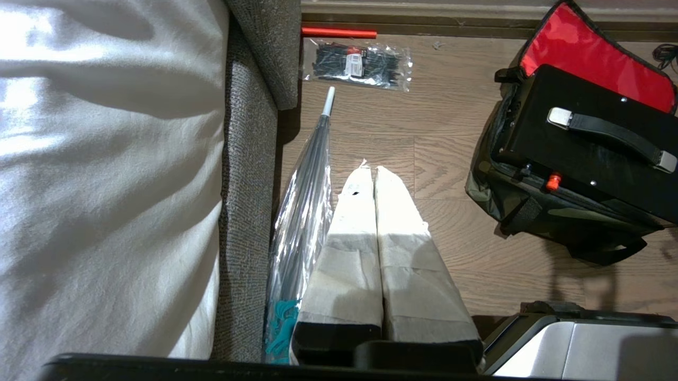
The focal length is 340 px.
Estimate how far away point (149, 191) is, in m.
0.221
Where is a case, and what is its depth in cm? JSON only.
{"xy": [582, 132], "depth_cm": 52.7}
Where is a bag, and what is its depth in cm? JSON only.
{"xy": [508, 196], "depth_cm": 61.8}
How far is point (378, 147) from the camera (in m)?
0.706
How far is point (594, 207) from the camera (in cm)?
54.2
